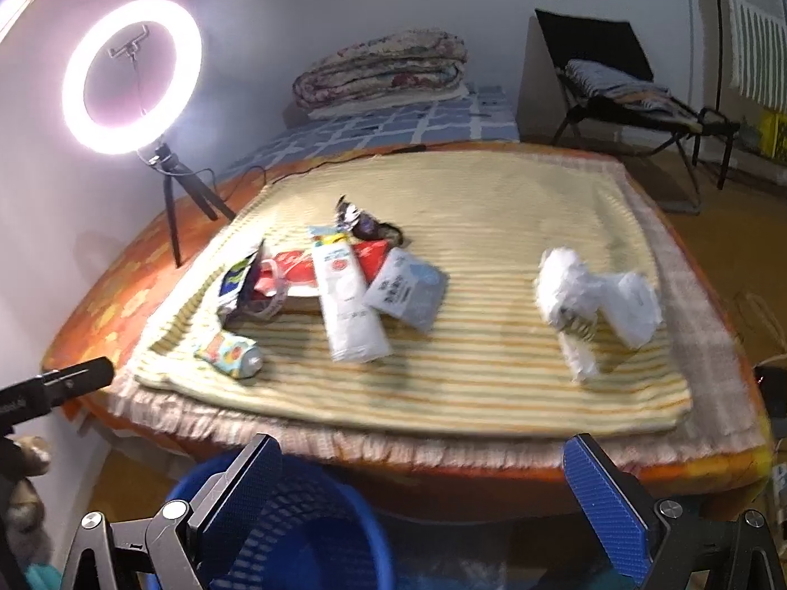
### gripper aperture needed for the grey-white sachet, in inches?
2.3 inches

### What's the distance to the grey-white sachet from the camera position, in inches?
11.0 inches

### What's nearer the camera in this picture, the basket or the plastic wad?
the plastic wad

